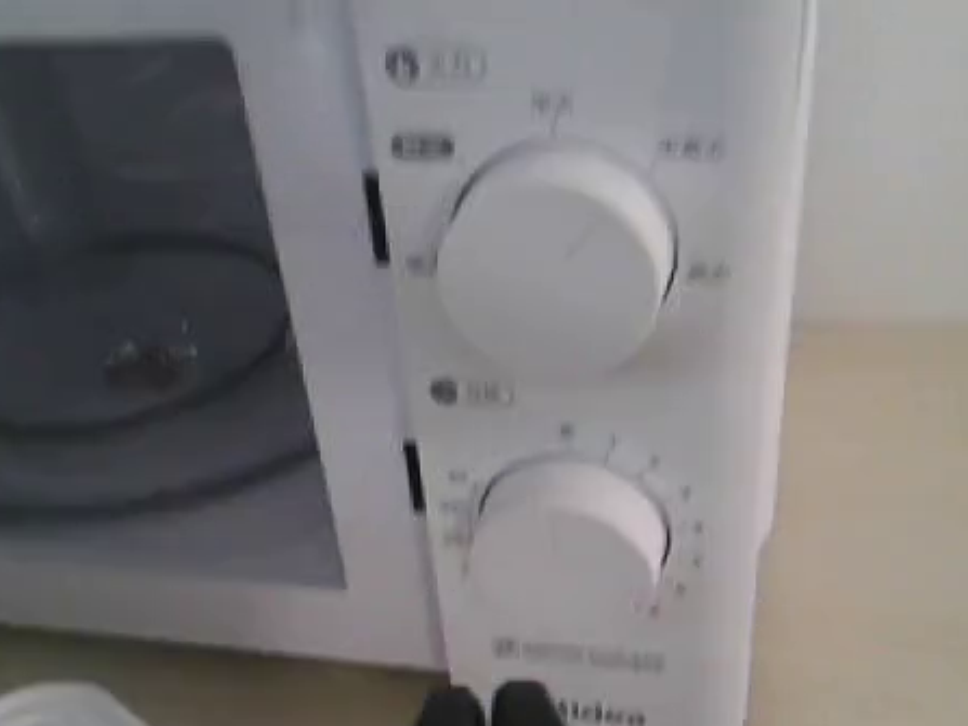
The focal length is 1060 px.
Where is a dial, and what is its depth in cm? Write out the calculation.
Location: (557, 258)
Edge pixels: (468, 194), (647, 337)
Apparent size = √((647 - 468)² + (337 - 194)²) = 229 px
Physical size ≈ 4.3 cm
Depth = focal length · physical size / apparent size = 1060 · 4.3 / 229 = 19.9 cm
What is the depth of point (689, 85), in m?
0.190
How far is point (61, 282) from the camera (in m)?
0.581
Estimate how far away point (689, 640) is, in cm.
27.2
